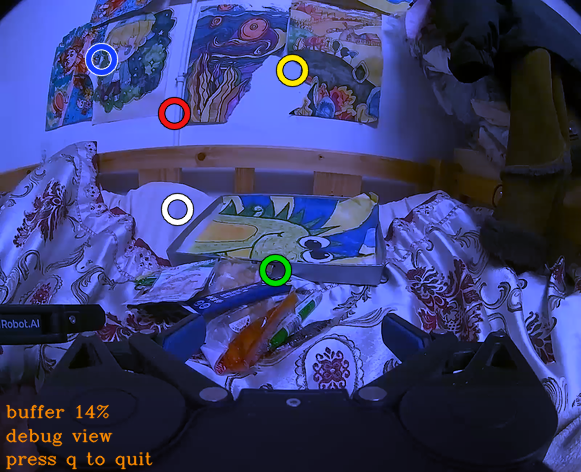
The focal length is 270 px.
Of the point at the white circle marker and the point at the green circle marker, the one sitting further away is the point at the white circle marker.
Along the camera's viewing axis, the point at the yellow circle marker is 58 cm out.
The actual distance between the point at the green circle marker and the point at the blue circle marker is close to 82 cm.
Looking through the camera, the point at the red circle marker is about 60 cm away.
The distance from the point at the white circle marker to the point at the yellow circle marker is 44 cm.
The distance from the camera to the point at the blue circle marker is 50 cm.
